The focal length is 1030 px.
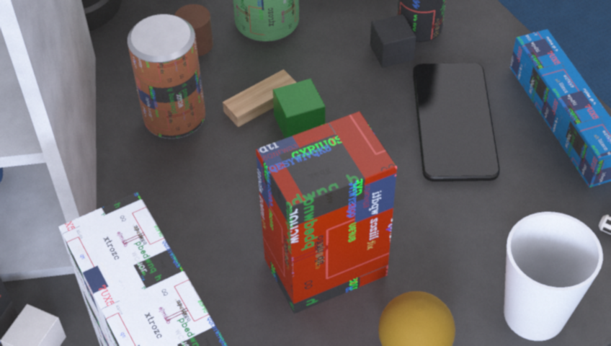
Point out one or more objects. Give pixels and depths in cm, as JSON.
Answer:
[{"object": "cup", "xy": [548, 263], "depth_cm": 92.8}]

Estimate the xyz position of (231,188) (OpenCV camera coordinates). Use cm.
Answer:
(-7.5, 1.6, 103.9)

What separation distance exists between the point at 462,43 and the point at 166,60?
14.14 inches

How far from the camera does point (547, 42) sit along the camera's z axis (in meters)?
1.094

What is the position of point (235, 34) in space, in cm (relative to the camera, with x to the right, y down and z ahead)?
(-7.9, -15.8, 117.5)

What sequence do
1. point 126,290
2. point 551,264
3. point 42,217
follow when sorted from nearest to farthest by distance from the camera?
point 126,290
point 551,264
point 42,217

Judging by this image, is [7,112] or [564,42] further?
[564,42]

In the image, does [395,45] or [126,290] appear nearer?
[126,290]

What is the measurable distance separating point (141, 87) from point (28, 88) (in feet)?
0.837

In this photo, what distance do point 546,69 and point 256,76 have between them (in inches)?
12.28

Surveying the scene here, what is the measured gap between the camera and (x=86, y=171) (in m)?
0.983

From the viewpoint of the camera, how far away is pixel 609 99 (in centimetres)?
211.1

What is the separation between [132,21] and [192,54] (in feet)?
0.706

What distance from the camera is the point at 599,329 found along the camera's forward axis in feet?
3.062

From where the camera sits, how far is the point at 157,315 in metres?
0.700

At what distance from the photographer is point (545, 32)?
3.621 feet

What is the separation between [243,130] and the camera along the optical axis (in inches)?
42.77

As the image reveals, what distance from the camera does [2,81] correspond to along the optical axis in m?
0.888
